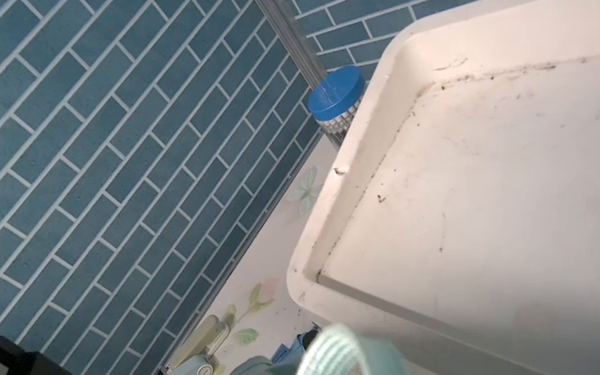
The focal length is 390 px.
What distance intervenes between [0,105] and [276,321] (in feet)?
1.62

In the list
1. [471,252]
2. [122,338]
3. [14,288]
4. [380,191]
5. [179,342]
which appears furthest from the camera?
[179,342]

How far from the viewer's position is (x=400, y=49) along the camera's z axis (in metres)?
0.29

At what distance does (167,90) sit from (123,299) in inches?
14.11

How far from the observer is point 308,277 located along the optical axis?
239mm

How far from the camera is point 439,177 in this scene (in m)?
0.24

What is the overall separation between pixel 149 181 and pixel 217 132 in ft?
0.53

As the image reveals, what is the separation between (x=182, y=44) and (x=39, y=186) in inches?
12.95

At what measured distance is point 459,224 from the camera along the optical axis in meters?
0.21

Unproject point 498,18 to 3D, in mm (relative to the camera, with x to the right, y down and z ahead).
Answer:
(111, -88, 254)

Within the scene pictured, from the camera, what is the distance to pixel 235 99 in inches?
30.47

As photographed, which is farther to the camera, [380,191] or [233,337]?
[233,337]

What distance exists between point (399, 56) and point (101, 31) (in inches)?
20.27

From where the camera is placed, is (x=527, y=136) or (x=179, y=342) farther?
(x=179, y=342)

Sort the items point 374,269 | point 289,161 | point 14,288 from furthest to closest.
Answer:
point 289,161 → point 14,288 → point 374,269

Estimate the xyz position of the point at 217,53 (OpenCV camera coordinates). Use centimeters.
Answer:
(-15.8, -22.8, 74.1)

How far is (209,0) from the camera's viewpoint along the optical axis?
722 millimetres

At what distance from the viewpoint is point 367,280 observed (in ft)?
0.73

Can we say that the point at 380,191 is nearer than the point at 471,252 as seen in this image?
No

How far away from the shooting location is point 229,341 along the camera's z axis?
1.958 feet

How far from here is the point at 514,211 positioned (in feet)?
0.67

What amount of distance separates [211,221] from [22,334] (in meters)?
0.37

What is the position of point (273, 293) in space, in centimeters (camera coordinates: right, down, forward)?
(-4.5, 16.3, 61.7)
